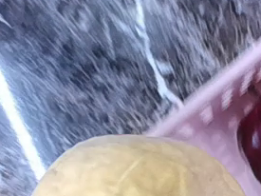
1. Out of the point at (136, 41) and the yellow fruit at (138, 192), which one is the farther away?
point at (136, 41)
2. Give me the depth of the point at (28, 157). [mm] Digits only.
256
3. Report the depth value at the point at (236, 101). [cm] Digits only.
22.1
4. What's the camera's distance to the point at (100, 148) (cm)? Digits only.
8.6
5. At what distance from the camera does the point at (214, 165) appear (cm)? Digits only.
8.9
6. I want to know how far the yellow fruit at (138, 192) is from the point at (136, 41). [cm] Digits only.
18.7
